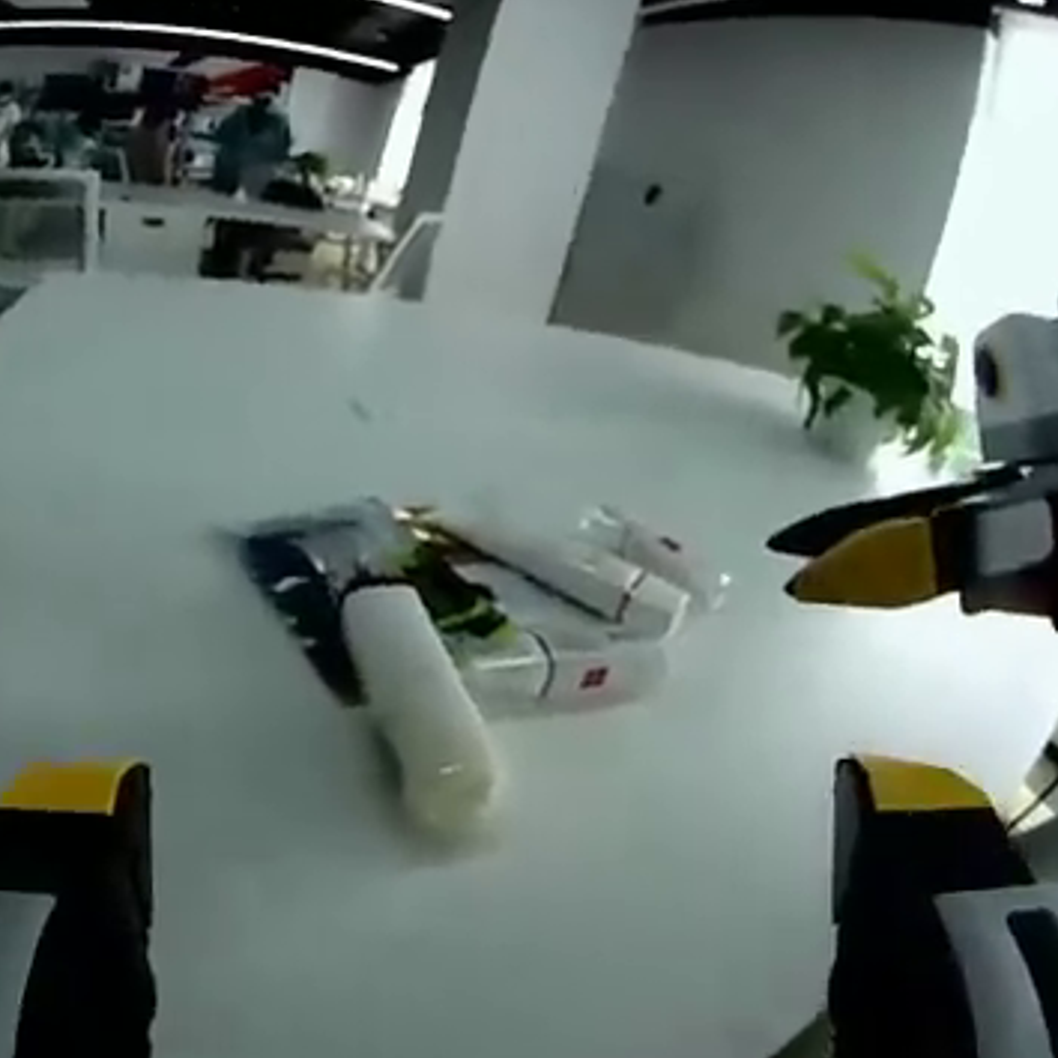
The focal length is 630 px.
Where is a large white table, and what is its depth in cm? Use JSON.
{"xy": [67, 512], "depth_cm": 34.4}
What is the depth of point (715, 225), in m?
3.021
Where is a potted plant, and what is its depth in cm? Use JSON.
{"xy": [874, 363], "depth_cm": 93.6}
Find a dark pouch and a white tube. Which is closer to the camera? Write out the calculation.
Dark pouch: at (300, 578), depth ≈ 35.7 cm
White tube: at (422, 709), depth ≈ 24.9 cm
Comparison: 24.9 < 35.7
Closer: white tube
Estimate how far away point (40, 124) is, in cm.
361.3
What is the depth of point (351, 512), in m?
0.439
